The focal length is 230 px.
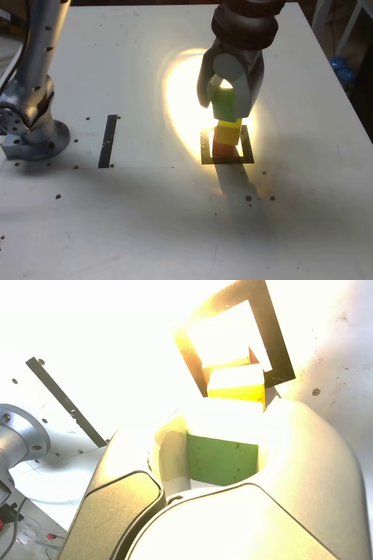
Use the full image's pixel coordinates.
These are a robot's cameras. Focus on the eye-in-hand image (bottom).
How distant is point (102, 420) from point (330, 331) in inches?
11.16

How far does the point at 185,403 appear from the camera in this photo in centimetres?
27.4

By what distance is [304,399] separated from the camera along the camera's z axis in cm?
23.9

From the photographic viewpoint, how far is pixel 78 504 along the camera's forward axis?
0.464m

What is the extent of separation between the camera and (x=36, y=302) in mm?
242

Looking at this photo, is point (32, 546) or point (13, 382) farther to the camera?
point (32, 546)

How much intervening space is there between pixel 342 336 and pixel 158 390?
0.190 meters

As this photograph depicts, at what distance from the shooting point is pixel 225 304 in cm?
20.6

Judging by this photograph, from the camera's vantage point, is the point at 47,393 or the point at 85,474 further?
the point at 85,474

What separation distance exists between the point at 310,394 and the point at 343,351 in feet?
0.159

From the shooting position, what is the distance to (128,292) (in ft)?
0.713

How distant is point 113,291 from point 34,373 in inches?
6.40

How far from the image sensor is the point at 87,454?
0.365m

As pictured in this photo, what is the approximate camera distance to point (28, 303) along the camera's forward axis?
0.803 ft

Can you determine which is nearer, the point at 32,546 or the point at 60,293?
the point at 60,293

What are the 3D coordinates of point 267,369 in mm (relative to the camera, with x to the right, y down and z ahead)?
(83, -51, 230)

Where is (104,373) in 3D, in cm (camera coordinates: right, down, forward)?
(-9.7, -5.6, 27.4)
